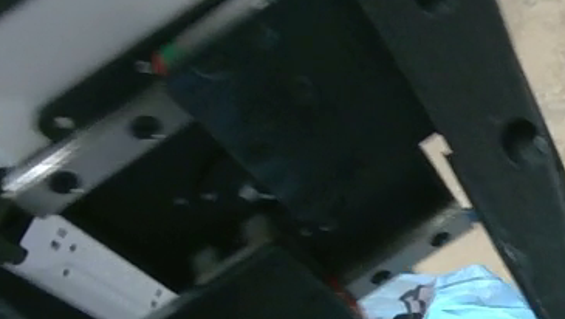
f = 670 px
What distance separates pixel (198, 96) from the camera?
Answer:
Approximately 13.3 centimetres.
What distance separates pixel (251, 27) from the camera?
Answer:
Approximately 12.7 centimetres.
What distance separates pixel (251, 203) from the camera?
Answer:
Approximately 16.5 centimetres.
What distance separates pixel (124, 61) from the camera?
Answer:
Approximately 13.6 centimetres.
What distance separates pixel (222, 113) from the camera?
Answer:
Approximately 13.6 centimetres.
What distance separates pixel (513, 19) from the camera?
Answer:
Approximately 78.9 centimetres.
